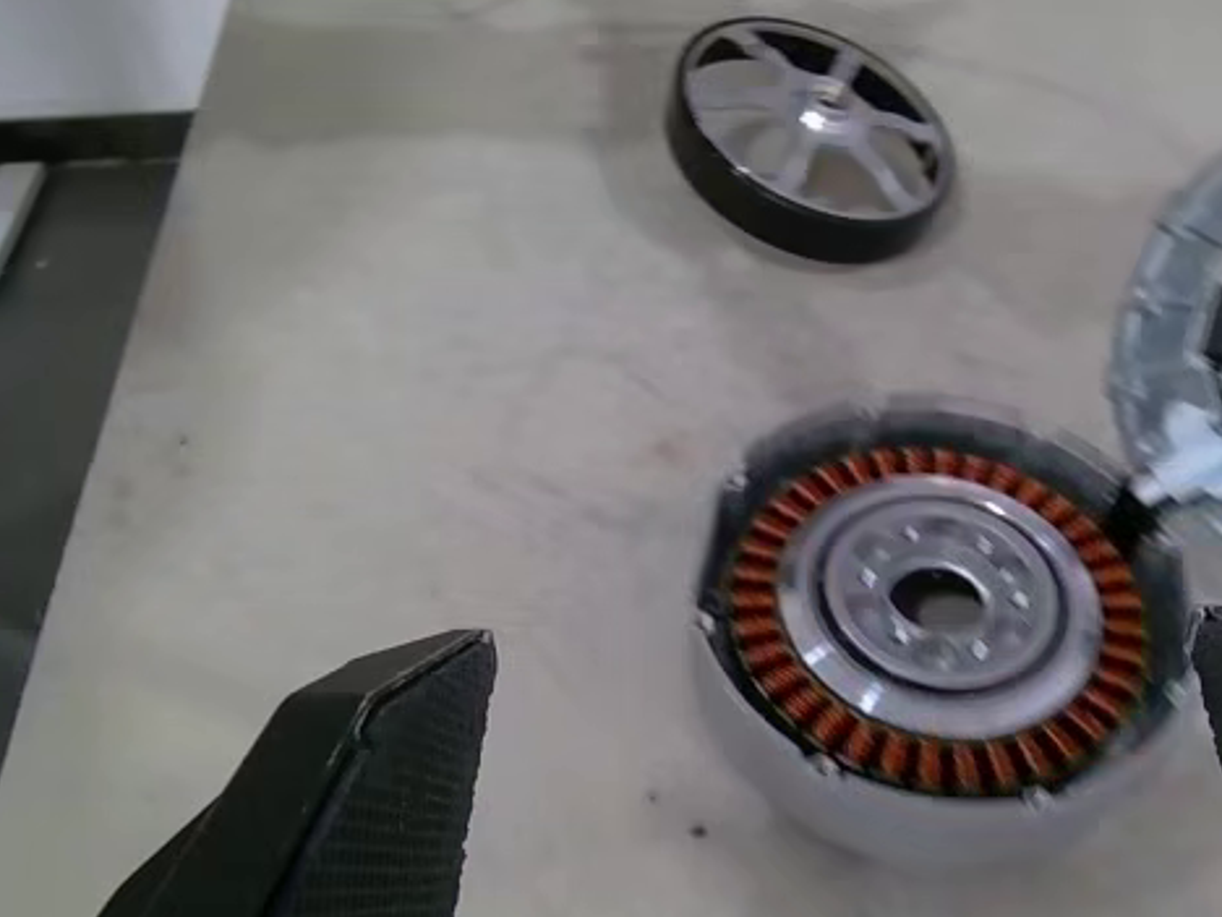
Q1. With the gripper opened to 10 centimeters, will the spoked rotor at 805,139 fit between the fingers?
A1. yes

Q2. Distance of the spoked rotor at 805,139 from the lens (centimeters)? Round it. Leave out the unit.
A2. 28

